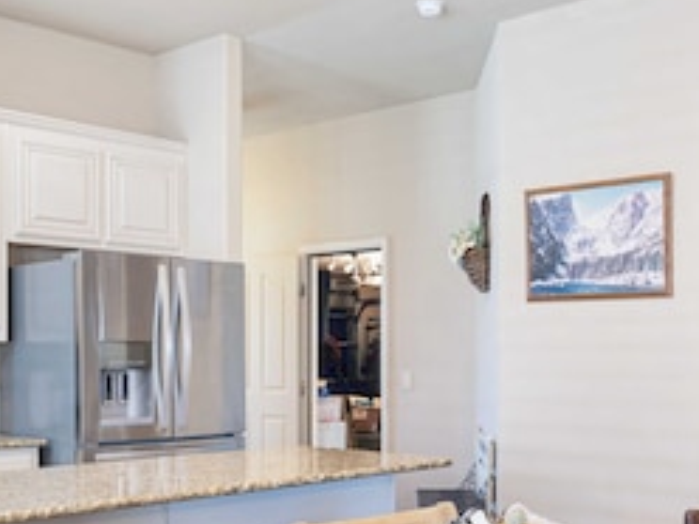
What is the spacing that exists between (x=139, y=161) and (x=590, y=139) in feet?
7.58

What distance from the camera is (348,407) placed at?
22.1 ft

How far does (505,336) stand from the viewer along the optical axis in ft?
15.3

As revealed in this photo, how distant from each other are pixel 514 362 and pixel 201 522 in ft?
7.24

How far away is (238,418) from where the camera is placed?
16.0 ft

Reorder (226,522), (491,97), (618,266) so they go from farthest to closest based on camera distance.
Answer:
1. (491,97)
2. (618,266)
3. (226,522)

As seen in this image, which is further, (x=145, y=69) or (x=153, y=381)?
(x=145, y=69)

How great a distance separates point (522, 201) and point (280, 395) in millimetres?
2927

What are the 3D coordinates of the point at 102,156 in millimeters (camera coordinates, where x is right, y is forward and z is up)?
(-1201, 5138, 503)

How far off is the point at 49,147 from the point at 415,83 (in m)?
2.12

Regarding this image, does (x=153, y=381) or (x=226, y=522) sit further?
(x=153, y=381)

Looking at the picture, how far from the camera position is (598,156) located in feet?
14.4

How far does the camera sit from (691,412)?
12.9 feet

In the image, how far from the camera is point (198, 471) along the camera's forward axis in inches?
115

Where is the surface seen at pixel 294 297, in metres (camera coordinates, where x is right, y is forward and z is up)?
(-0.37, 6.99, -0.26)

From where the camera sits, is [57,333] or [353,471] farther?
[57,333]

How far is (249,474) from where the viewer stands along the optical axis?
9.24 ft

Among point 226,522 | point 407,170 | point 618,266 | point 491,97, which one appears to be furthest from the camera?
point 407,170

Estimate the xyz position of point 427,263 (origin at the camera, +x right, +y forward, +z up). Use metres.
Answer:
(0.50, 6.20, -0.02)

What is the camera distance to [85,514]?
8.14ft

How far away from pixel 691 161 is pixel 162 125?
9.57 feet

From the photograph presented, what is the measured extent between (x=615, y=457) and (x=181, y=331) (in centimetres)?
209

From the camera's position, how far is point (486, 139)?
532 centimetres
